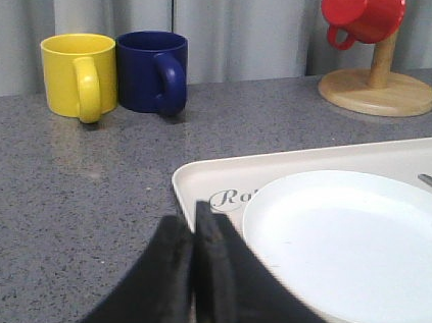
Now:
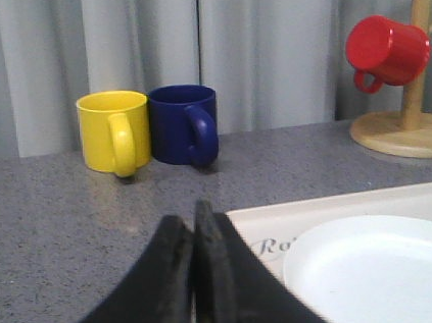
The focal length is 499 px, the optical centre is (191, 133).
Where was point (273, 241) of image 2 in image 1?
[234, 192]
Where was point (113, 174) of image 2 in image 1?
[77, 119]
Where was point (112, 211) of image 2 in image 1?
[74, 157]
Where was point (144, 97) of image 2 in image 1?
[112, 41]
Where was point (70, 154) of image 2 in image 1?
[33, 96]
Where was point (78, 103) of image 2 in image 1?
[42, 44]
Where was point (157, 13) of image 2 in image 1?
out of view
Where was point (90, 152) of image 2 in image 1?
[53, 95]
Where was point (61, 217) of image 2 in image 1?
[21, 161]
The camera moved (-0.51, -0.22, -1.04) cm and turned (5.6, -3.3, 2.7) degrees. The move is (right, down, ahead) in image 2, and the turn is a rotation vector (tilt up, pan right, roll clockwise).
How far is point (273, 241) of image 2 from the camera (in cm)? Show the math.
In image 1: (234, 192)
Lens distortion: small
Corrected for the turn = (234, 192) rotated by (-5.6, 3.3, -2.7) degrees = (268, 240)
Disparity in x = 268 - 273 = -5 px, too small to triangulate
Depth by eye ≈ 46.2 cm
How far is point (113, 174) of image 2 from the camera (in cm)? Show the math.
In image 1: (77, 119)
Lens distortion: small
Corrected for the turn = (77, 119) rotated by (-5.6, 3.3, -2.7) degrees = (107, 172)
Disparity in x = 107 - 113 = -6 px, too small to triangulate
Depth by eye ≈ 61.7 cm
